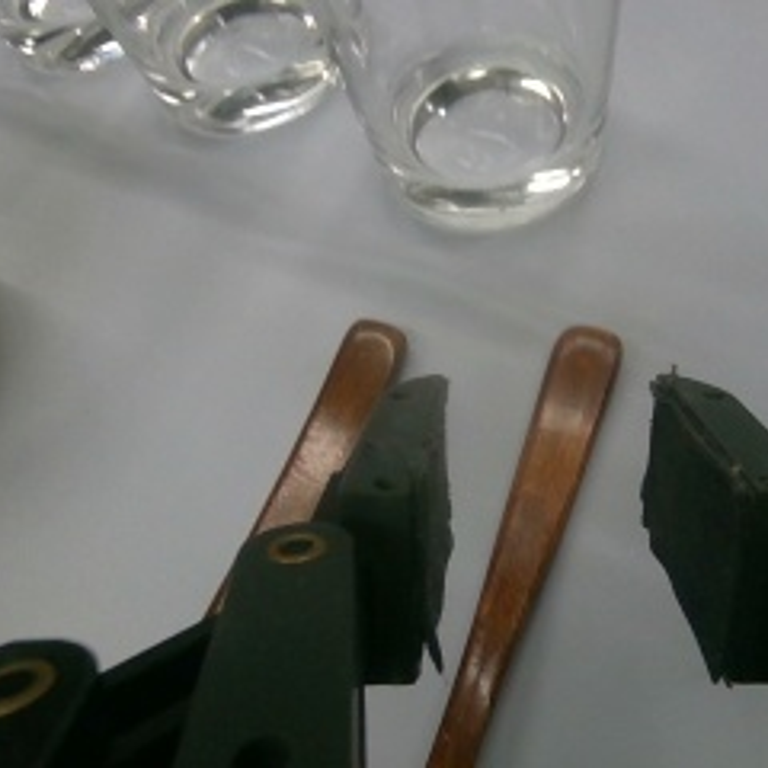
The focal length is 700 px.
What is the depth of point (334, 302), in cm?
18.2
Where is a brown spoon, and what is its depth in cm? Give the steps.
Pixel: (587, 353)
Edges: (497, 541), (551, 559)
Size in pixels = sqrt((551 - 497)^2 + (559 - 541)^2) = 57 px
True size ≈ 1.2 cm
Depth = focal length * true size / size in pixels = 700 * 1.2 / 57 = 14.7 cm
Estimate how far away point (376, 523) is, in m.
0.074
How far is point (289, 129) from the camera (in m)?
0.212
